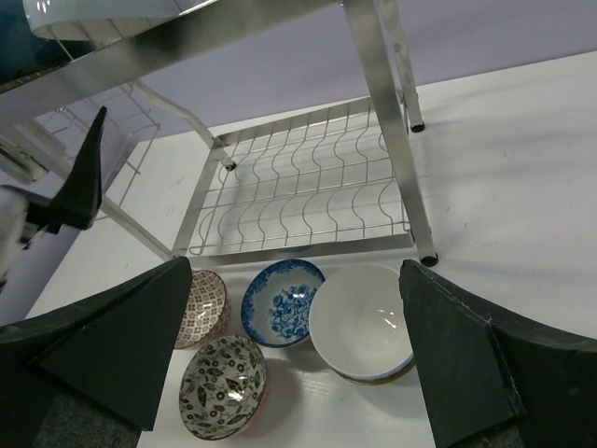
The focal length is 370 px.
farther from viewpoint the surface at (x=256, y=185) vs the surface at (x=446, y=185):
the surface at (x=256, y=185)
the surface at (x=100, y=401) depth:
8.6 cm
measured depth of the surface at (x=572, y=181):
45.6 cm
